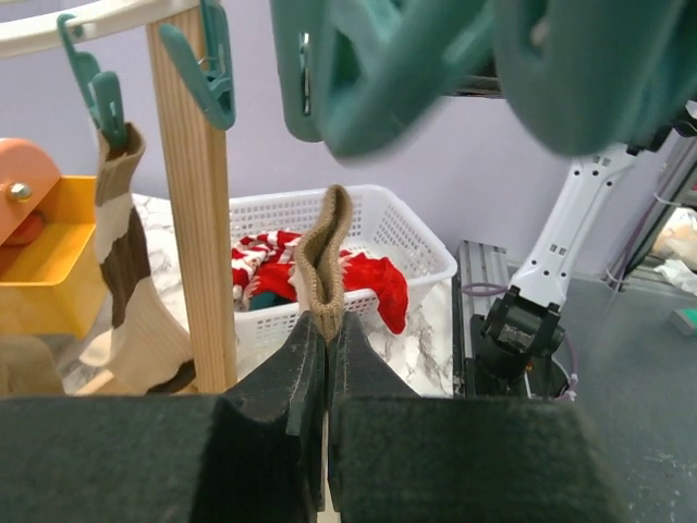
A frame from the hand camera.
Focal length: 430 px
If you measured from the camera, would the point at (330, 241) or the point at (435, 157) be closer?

The point at (330, 241).

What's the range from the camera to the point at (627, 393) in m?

About 0.606 m.

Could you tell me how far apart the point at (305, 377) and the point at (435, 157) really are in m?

About 0.720 m.

